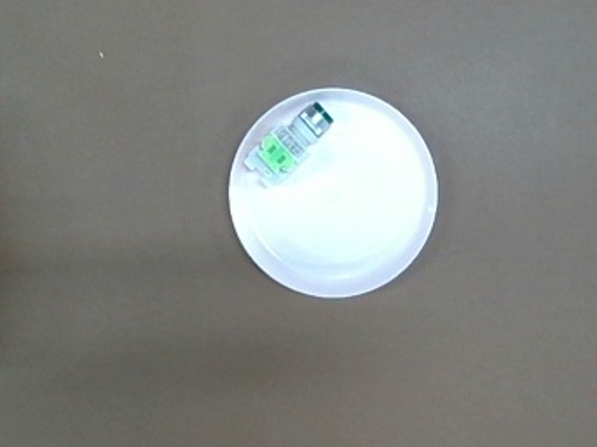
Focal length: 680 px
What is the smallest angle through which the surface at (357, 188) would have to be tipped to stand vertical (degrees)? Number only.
89
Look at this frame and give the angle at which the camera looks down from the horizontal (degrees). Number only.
84
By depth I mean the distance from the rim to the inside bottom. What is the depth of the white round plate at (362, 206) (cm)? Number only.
1.4
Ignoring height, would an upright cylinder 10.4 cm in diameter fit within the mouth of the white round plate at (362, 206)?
yes
